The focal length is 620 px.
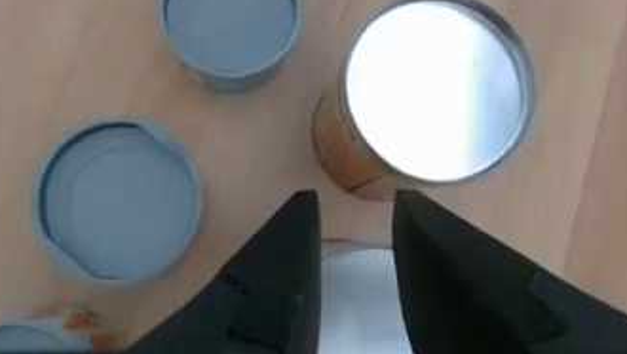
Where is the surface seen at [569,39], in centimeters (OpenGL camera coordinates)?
(15.5, 8.4, -36.7)

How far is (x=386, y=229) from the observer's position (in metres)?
0.301

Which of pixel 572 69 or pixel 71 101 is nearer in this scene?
pixel 71 101

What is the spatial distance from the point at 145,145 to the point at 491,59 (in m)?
0.134

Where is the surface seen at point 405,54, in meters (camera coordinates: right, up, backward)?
(0.032, 0.042, -0.210)

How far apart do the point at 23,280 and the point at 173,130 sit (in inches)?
4.56

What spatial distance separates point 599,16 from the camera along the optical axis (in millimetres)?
370

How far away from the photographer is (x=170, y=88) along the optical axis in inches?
11.73

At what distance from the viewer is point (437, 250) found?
8.4 cm

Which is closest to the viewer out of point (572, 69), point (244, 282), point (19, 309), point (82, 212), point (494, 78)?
point (244, 282)

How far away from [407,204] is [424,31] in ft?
0.412

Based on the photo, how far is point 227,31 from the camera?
275mm

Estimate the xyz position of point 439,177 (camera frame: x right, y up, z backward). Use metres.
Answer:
(0.042, 0.000, -0.206)

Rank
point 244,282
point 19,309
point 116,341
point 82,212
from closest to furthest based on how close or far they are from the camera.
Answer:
point 244,282, point 82,212, point 116,341, point 19,309

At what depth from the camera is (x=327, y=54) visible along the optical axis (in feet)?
1.005

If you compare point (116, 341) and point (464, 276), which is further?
point (116, 341)

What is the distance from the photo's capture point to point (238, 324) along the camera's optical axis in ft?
0.205

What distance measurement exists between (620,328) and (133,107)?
10.43 inches

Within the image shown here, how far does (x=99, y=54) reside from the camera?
11.65 inches

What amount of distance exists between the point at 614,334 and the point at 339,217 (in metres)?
0.238

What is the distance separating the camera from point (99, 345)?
0.257 metres

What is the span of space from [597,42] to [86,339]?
0.323 m

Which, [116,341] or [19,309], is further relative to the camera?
[19,309]
